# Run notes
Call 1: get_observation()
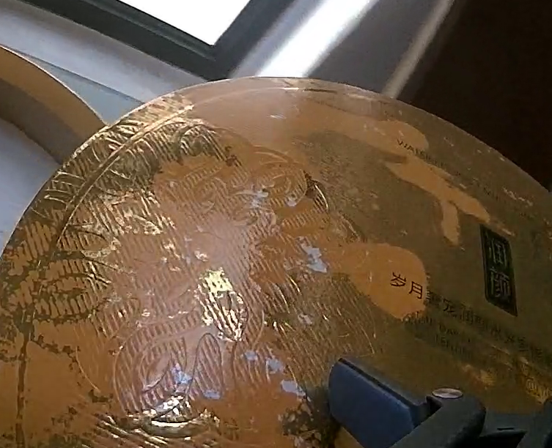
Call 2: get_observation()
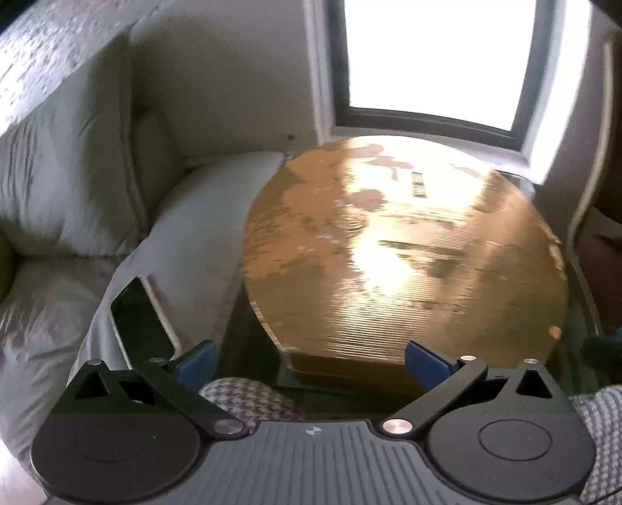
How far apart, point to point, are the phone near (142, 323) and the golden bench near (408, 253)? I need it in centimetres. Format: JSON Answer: {"answer_cm": 32.7}
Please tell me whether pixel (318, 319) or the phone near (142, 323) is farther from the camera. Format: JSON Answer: {"answer": "phone near (142, 323)"}
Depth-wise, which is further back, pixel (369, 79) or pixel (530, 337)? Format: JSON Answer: {"answer": "pixel (369, 79)"}
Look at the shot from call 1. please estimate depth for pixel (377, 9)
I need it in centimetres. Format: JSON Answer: {"answer_cm": 56.6}
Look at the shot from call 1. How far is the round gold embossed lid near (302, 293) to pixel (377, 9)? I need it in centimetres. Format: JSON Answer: {"answer_cm": 49.5}
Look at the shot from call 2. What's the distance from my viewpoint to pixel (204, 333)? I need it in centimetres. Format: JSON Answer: {"answer_cm": 32.3}
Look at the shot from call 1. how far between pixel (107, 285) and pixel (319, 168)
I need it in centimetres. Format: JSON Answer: {"answer_cm": 8.8}
